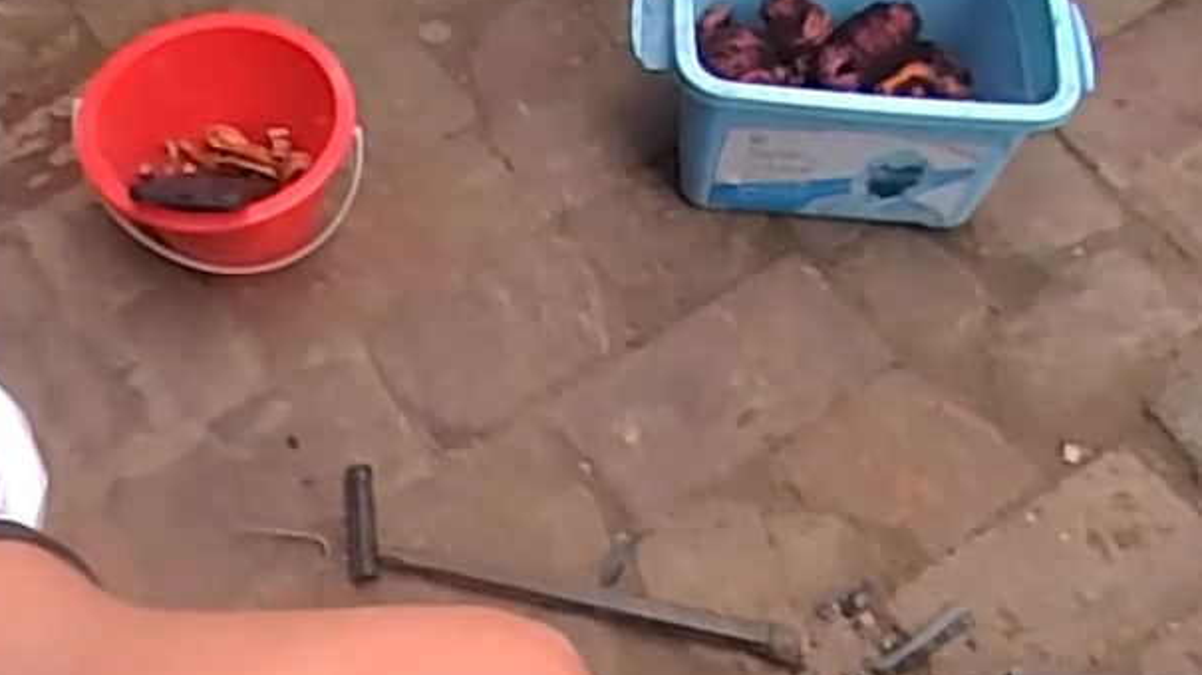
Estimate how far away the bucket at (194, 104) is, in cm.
93.1
